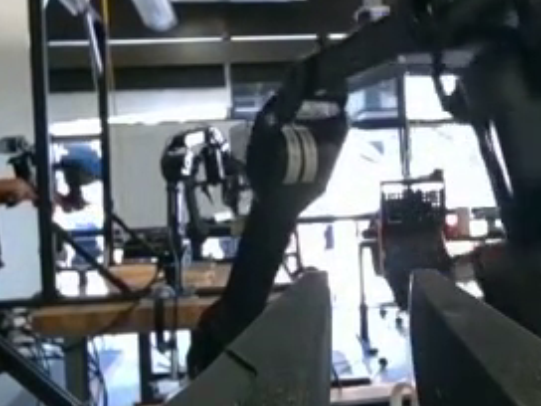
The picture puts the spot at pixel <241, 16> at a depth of four hundred fifty-five centimetres.
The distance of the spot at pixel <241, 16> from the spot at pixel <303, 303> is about four hundred sixty-five centimetres.
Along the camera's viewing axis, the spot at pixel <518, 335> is eight centimetres out.
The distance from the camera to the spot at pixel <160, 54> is four hundred fifty centimetres.
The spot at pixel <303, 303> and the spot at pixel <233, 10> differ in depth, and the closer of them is the spot at pixel <303, 303>.
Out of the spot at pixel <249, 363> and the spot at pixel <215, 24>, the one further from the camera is the spot at pixel <215, 24>.
